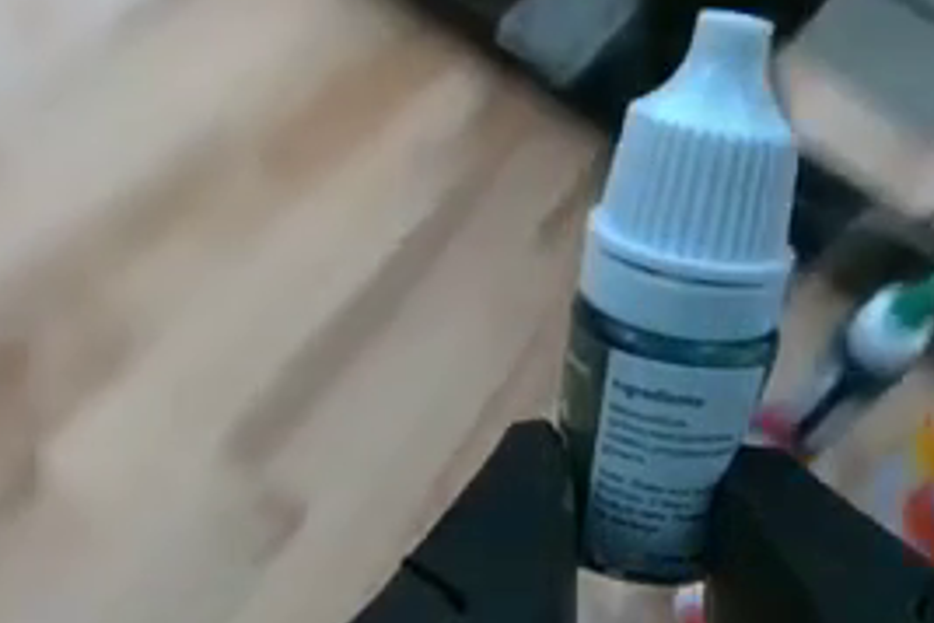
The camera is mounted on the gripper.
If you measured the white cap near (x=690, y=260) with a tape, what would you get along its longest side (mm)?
26 mm

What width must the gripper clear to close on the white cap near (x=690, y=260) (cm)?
1.4 cm

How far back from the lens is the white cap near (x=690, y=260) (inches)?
3.4 in

